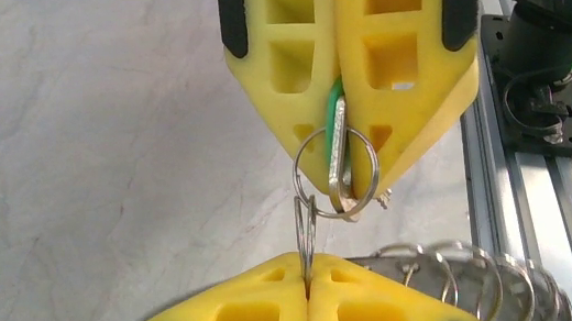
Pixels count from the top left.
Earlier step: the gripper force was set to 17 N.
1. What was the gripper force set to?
The gripper force was set to 17 N.
2. Looking at this photo, what's the depth of the point near <339, 140> in metres? Roughly is fine. Just the number.
0.08
3. In end-effector terms, how much left/right and up/down until the tool tip points at the point near <339, 140> in metres? Roughly is fine. Just the number. Count right and up as positive.
+0.01, +0.03
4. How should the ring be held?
Gently but firmly, without bending it.
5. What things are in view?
Yellow gripper fingers, metal rings, a small metal piece with a green part, a row of metal loops, metal rails and a black device on a pale marbled surface.
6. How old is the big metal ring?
Can't tell from the photo.
